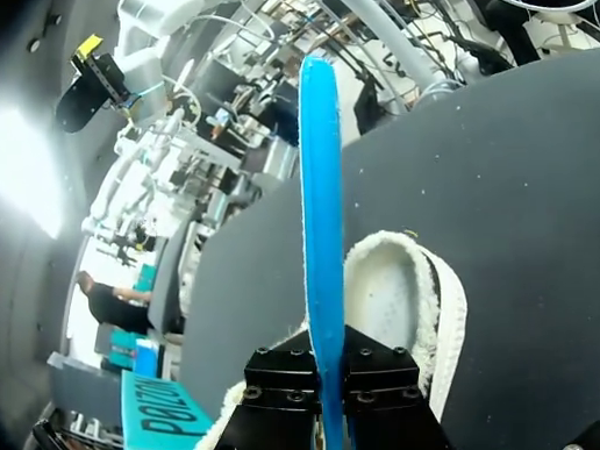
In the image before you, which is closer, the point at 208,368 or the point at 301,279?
the point at 301,279

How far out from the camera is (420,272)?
11.5cm

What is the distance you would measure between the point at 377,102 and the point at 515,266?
1.093 m

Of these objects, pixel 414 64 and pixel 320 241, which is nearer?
pixel 320 241

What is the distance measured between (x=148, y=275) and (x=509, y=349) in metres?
2.908

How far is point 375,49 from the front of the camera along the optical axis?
6.534ft

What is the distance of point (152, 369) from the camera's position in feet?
3.254

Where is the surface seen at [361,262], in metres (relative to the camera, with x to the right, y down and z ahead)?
(0.035, 0.021, 0.137)

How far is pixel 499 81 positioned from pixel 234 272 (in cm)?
46.6

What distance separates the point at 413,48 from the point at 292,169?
4.957 feet

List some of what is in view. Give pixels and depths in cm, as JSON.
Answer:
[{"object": "insole", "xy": [322, 209], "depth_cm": 6.8}]

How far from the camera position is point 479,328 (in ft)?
0.349

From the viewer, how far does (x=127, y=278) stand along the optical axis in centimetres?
242.4

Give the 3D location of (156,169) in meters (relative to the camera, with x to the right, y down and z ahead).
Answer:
(-1.141, -0.448, 1.668)

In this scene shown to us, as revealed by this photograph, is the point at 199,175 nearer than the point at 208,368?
No

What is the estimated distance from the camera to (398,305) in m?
0.125

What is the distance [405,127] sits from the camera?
0.231m

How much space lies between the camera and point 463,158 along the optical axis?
0.530 feet
